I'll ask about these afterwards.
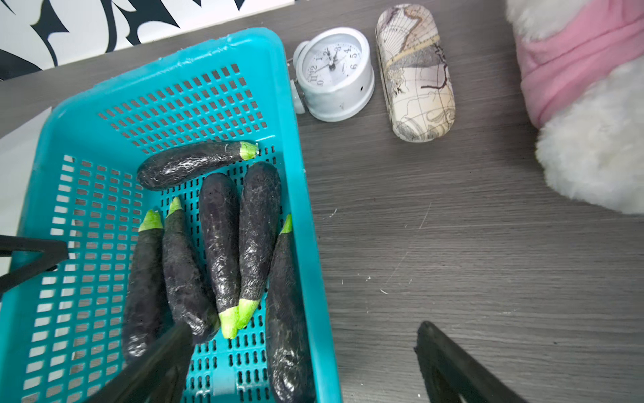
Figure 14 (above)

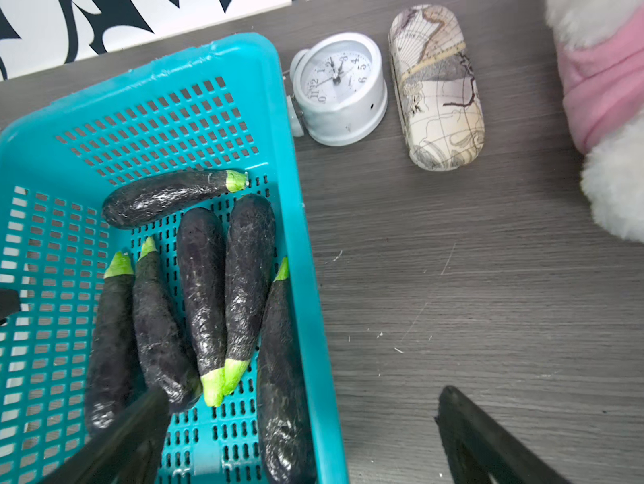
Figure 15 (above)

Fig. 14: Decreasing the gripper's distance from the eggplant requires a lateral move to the left.
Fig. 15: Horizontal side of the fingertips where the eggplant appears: left
